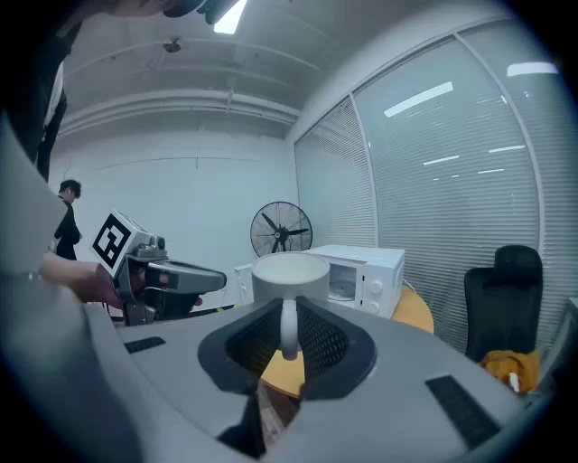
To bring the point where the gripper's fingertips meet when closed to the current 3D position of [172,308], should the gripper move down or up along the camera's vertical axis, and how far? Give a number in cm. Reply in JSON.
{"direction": "down", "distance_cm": 6.7}

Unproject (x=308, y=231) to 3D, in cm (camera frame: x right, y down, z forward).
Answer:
(20.8, -0.2, 149.8)

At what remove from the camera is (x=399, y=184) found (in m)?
0.759

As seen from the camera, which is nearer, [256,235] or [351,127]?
[351,127]

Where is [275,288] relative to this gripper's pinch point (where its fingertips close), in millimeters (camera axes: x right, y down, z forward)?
(-5, -3, 7)

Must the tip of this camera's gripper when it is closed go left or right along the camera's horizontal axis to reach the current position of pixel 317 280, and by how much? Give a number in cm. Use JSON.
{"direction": "right", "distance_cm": 3.2}

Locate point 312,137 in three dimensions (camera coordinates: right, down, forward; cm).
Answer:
(28.3, -119.0, 151.5)

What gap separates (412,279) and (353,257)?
2.089ft

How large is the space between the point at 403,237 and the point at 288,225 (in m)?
1.151

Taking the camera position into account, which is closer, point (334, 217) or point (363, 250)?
point (363, 250)

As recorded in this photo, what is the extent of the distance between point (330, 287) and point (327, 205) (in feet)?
3.078

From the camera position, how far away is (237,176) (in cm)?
178.1

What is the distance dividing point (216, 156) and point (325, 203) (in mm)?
1606

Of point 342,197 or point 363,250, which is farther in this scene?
point 342,197

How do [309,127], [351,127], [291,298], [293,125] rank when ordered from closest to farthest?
[291,298]
[351,127]
[309,127]
[293,125]

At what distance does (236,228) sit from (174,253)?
87.7 centimetres

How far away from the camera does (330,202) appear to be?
1.378 meters

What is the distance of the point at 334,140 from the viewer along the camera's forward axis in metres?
1.217

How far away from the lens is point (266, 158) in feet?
6.434

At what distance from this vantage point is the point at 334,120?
1.164m

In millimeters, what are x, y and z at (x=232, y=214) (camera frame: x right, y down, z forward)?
(-773, -223, 1765)

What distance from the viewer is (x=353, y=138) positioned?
1026 millimetres

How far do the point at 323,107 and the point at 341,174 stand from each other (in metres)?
0.894

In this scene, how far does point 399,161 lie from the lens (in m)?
0.729

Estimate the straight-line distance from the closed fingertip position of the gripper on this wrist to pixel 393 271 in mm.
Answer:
411

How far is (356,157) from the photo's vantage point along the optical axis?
1041mm

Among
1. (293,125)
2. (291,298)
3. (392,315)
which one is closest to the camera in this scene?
(291,298)
